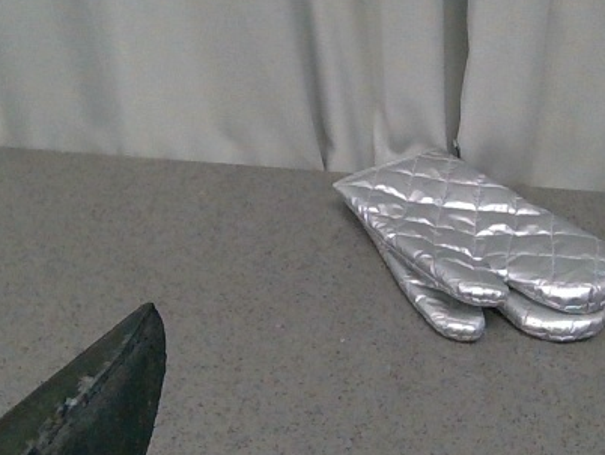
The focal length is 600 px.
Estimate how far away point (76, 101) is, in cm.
69.8
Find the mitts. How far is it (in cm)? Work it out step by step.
Position in the image: (482, 244)
Edge pixels: (337, 182), (597, 330)
Span in pixels = √((597 - 337)² + (330 - 182)²) = 299 px
Physical span ≈ 28.1 cm
Distance from the camera = focal length × physical span / span in pixels = 600 × 28.1 / 299 = 56.4 cm
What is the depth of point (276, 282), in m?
0.542
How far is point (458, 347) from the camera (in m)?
0.484
